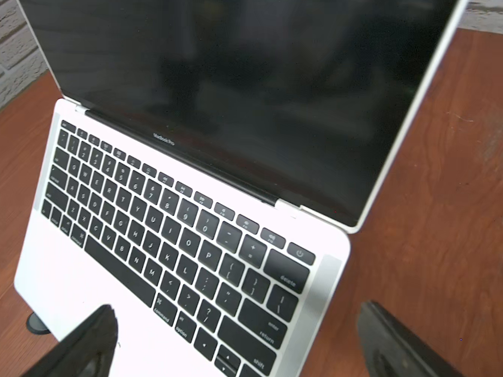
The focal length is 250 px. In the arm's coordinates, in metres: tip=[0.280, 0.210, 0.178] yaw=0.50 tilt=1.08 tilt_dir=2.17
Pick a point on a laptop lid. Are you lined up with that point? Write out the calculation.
Laptop lid: pixel (263, 64)
Going straight down, the gripper lands at: (266, 337)
Offset right in the picture ≈ 0.015 m
Offset up in the picture ≈ 0.101 m
Picture right, in the arm's axes = (cos(yaw), sin(yaw)) = (cos(0.50), sin(0.50)) = (0.878, 0.479)
Picture up, in the arm's axes = (-sin(yaw), cos(yaw)) = (-0.479, 0.878)
Move = offset right * picture right + offset up * picture up = 0.015 * (0.878, 0.479) + 0.101 * (-0.479, 0.878) = (-0.035, 0.096) m
Goal = tip + move = (0.280, 0.210) + (-0.035, 0.096) = (0.245, 0.306) m
Length of the move = sqrt((-0.035)^2 + 0.096^2) = 0.102 m
Lined up (within 0.02 m)? 0.102 >= 0.02, so no
